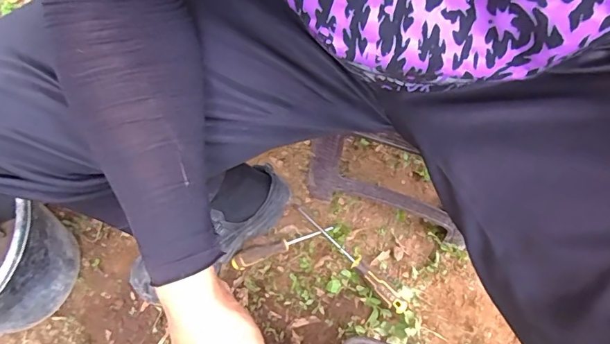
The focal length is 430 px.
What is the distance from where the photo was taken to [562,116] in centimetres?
32.4

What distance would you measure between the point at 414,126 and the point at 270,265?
42.2 cm

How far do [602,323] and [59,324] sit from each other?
29.18 inches

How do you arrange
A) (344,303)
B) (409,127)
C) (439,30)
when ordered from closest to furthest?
(439,30)
(409,127)
(344,303)

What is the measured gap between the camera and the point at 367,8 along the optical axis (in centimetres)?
26.2

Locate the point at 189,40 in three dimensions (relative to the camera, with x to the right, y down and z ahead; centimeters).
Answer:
(-9.2, -10.4, 34.4)

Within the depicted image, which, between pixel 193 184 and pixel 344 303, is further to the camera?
pixel 344 303

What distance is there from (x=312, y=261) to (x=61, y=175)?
0.448 m

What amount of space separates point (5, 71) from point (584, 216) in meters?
0.437

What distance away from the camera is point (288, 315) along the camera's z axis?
2.310ft

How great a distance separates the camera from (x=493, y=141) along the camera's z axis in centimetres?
35.2

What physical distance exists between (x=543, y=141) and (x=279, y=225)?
51.4 centimetres

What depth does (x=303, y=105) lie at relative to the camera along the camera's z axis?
1.397 ft

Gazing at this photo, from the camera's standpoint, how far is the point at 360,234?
2.493 feet

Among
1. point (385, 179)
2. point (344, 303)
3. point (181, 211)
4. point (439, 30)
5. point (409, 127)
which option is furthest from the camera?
point (385, 179)

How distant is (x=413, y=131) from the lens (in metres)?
0.410

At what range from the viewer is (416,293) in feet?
2.337

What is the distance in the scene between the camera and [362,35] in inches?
10.84

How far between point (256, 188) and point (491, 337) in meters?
0.441

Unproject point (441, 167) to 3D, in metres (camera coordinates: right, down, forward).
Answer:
(0.125, -0.004, 0.397)

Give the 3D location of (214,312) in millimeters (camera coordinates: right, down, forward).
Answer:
(-67, 103, 319)

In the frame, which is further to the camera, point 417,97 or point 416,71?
point 417,97

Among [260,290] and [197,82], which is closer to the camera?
[197,82]
